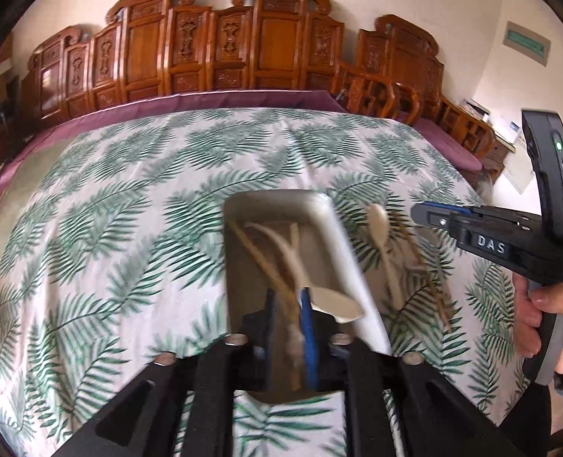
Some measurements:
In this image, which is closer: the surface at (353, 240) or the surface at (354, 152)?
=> the surface at (353, 240)
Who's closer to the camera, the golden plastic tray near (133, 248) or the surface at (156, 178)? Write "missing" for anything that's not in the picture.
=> missing
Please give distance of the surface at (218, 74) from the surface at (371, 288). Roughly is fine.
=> approx. 119cm
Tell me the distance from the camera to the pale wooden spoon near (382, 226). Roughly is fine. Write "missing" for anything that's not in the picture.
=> approx. 30cm
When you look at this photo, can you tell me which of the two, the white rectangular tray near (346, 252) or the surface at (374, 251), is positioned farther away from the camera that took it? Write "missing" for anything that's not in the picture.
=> the surface at (374, 251)
